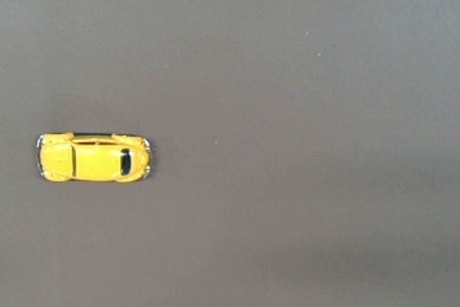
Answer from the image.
Prompt: Would the yellow beetle car near x=90, y=158 go between two walls 2 centimeters apart?
Response: No

Prompt: How long does the yellow beetle car near x=90, y=158 measure from end to end? In cm, please.
Response: 10.9 centimeters

